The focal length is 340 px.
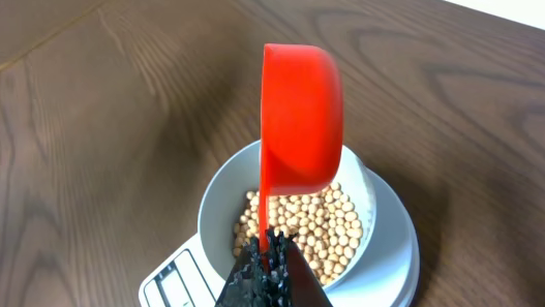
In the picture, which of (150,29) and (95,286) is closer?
(95,286)

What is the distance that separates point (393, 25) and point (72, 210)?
45.7 cm

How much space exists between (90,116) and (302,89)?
498mm

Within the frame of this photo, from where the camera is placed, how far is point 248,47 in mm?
486

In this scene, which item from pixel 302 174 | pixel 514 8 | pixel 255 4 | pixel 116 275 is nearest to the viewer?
pixel 302 174

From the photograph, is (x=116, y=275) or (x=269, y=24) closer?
(x=116, y=275)

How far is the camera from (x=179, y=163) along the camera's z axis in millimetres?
392

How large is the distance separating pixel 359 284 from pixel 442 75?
0.241 metres

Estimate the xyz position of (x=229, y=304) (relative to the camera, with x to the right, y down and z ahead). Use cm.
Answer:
(-0.9, 3.1, 6.8)

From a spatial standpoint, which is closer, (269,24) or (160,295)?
(160,295)

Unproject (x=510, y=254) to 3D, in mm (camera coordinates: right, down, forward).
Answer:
(168, 71, 241)

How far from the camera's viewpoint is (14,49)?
73.6 centimetres

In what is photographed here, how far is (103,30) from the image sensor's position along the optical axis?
0.688 m

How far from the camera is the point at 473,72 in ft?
1.117

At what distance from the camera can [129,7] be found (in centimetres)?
71.5

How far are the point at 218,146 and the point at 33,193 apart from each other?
27.8 cm

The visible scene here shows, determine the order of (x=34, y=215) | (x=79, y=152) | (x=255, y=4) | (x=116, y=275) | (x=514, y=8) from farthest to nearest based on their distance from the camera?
(x=255, y=4)
(x=79, y=152)
(x=34, y=215)
(x=514, y=8)
(x=116, y=275)

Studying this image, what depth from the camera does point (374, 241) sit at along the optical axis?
0.234 m

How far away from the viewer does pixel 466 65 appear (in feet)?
1.141

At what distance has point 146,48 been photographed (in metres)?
0.584

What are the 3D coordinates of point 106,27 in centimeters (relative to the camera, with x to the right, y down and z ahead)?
(-35.2, -26.7, 69.1)

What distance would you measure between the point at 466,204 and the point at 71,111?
565 mm

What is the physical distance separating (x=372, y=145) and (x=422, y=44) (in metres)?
0.148
